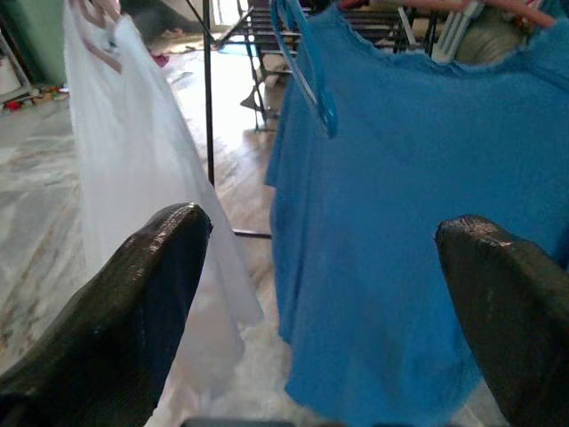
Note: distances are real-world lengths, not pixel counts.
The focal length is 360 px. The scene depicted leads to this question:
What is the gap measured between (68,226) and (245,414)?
0.826 metres

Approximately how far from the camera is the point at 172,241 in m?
0.077

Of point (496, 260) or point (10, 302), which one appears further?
point (10, 302)

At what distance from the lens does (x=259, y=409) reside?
75.6 centimetres

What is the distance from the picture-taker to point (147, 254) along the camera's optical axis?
2.75 inches

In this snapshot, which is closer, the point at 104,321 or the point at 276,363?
the point at 104,321

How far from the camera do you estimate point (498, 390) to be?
0.075 metres

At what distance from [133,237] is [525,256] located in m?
0.082

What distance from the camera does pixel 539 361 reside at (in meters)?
0.064

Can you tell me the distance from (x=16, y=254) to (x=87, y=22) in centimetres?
96.1

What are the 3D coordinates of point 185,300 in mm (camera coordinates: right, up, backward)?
(-24, -21, -85)

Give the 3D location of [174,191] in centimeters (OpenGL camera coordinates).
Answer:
(-12.6, 2.1, -40.7)

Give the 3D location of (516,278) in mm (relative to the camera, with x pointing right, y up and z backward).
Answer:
(44, -13, -68)

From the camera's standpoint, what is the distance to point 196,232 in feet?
0.305

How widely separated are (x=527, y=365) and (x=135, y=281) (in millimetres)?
74

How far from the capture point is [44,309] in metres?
0.940

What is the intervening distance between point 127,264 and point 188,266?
0.021m

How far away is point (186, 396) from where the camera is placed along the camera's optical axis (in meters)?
0.782

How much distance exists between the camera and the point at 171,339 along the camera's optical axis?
0.077m

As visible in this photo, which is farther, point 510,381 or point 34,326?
point 34,326
